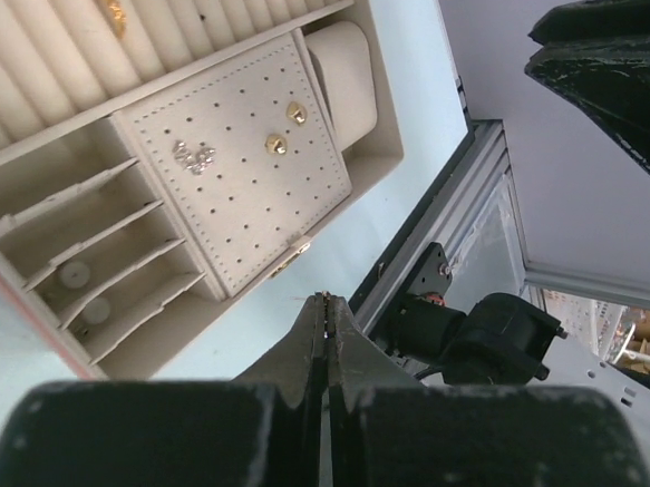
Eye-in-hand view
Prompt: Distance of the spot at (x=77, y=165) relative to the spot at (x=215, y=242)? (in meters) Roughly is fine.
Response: Looks like 0.07 meters.

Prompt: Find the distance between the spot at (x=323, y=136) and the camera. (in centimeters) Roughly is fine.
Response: The spot at (x=323, y=136) sits about 25 centimeters away.

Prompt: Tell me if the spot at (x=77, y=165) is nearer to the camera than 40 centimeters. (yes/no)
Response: yes

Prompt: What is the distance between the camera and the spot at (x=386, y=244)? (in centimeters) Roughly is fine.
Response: Estimated at 44 centimeters.

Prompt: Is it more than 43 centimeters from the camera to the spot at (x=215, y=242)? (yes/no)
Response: no

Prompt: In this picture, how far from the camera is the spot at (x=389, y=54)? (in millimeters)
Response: About 405 millimeters.

